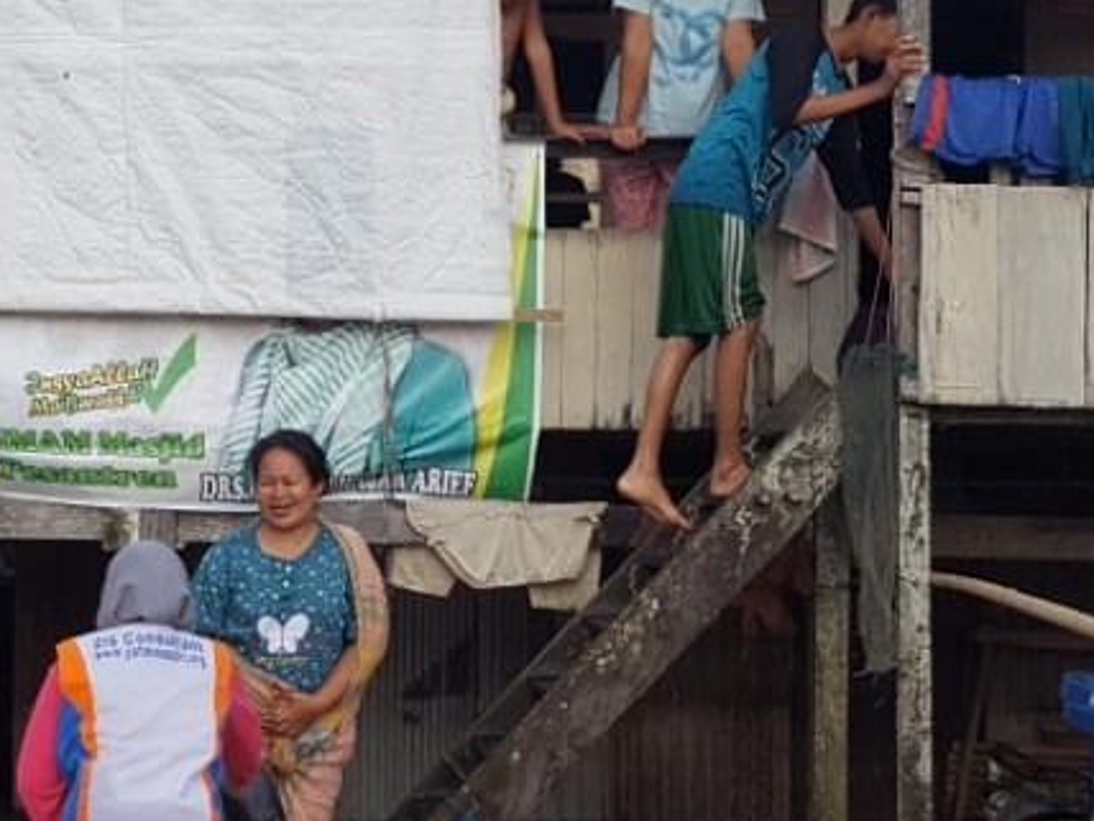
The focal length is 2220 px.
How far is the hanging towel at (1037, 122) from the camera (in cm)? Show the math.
Opposite edges: (1034, 77), (1042, 179)
Real span ≈ 37.5 cm
Span in pixels = √((1042 − 1034)² + (179 − 77)²) = 102 px
Depth = focal length × real span / span in pixels = 2220 × 37.5 / 102 = 816.2 cm
